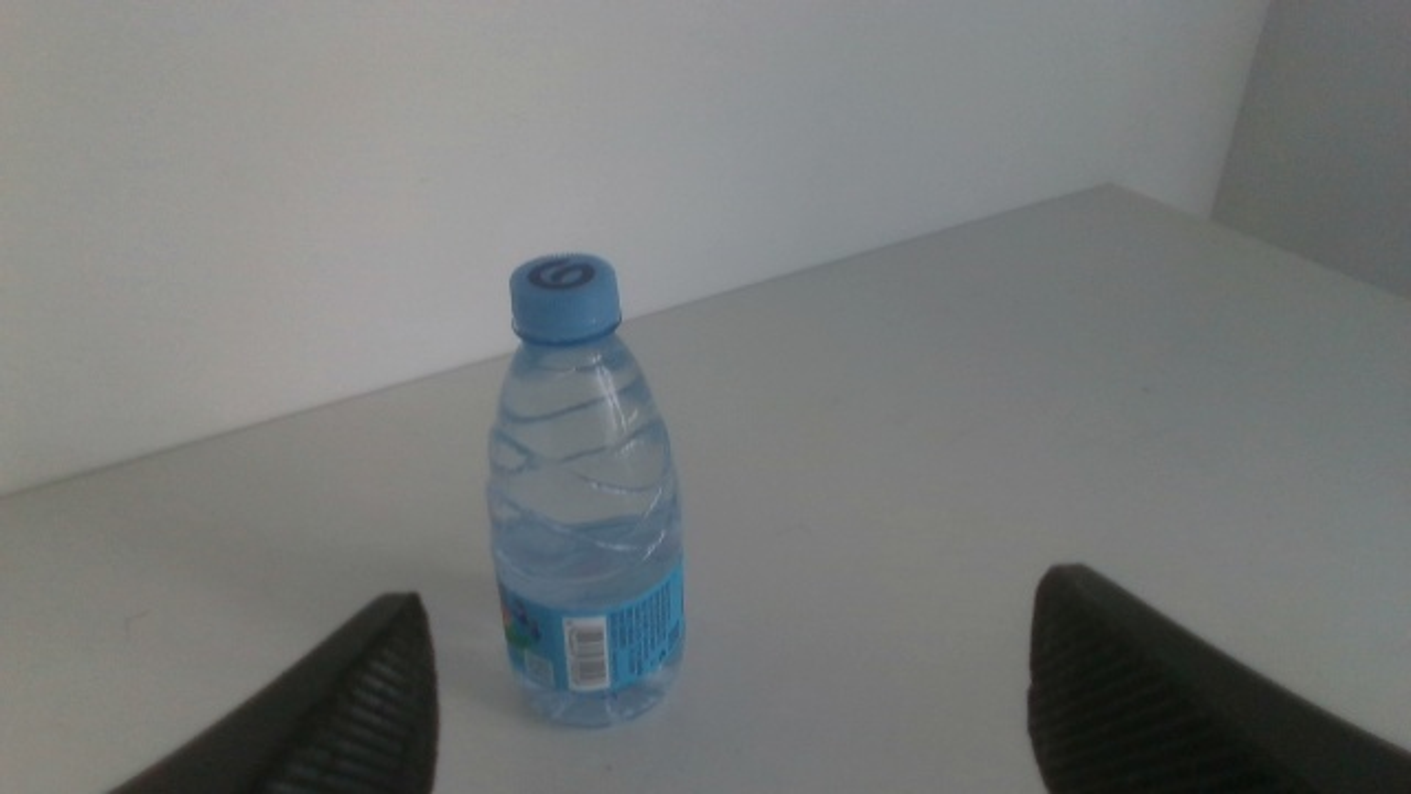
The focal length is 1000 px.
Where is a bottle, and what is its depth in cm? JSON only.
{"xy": [583, 497], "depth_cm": 32.0}
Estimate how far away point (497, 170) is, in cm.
53.9
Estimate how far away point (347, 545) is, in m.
0.45
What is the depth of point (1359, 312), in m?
0.64
